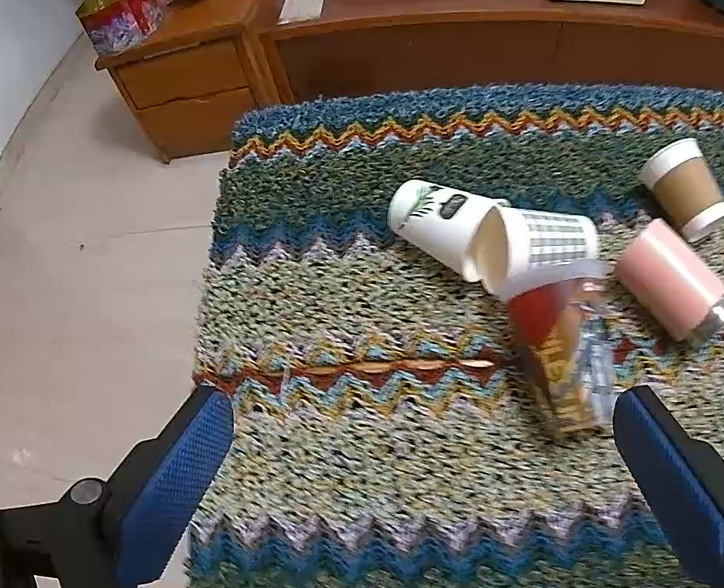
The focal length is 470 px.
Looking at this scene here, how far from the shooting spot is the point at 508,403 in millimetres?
314

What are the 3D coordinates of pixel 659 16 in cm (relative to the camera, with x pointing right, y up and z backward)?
(84.0, 79.8, -97.9)

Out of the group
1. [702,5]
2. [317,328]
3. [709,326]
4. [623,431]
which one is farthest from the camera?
[702,5]

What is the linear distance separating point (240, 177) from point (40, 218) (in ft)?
4.882

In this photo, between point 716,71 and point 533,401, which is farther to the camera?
point 716,71

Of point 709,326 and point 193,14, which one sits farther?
point 193,14

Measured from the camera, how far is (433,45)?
110.7 cm

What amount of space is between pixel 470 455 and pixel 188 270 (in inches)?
42.84

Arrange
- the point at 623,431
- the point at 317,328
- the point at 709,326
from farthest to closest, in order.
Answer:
the point at 317,328
the point at 709,326
the point at 623,431

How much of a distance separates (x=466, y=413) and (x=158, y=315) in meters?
1.061

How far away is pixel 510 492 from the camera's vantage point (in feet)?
0.942

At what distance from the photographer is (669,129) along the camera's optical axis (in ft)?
1.319

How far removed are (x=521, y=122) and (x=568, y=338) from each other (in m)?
0.264

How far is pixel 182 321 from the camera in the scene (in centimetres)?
116.2

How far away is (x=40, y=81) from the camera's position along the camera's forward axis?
5.666 feet

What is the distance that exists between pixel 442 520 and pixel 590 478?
0.105 m

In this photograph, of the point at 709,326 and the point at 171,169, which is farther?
the point at 171,169

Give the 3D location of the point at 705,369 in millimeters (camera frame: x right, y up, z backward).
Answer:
(263, -64, -291)

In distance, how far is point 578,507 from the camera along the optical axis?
0.894 feet

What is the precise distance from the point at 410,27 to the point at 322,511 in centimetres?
113.3

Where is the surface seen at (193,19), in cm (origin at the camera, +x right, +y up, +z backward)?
(-45.7, 68.9, -100.8)

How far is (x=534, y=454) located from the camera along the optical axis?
29.6 centimetres

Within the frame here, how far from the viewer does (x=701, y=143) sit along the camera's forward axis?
0.385 m
